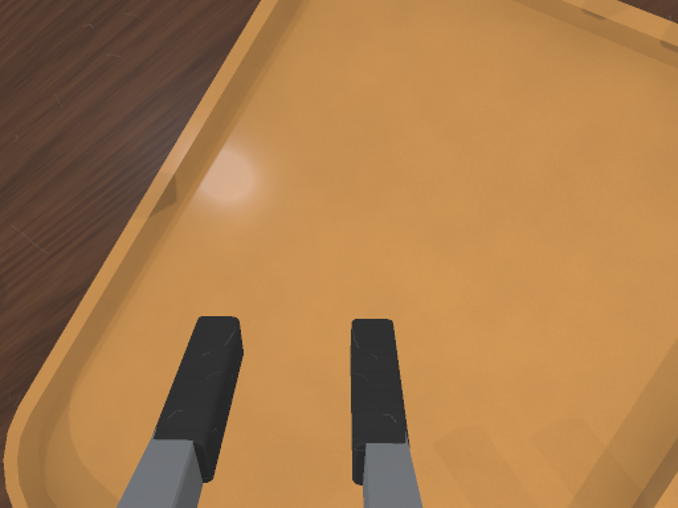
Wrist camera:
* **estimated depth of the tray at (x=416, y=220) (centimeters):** 19.0
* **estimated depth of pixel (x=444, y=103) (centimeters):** 19.2
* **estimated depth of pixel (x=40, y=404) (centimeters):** 21.2
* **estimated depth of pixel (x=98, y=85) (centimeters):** 23.8
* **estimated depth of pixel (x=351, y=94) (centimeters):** 20.2
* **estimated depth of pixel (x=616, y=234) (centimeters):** 17.2
